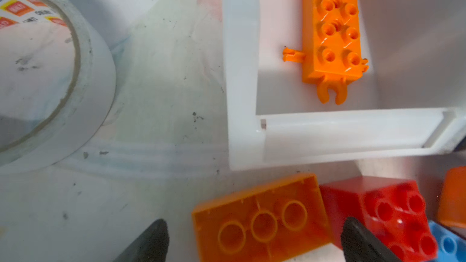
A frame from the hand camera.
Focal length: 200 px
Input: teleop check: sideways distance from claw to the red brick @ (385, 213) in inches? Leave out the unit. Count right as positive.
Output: 2.3
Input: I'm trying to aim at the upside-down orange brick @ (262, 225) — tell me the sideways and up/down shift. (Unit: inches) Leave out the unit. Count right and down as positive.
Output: [0.2, 0.3]
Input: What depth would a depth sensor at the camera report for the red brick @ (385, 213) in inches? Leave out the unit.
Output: 3.6
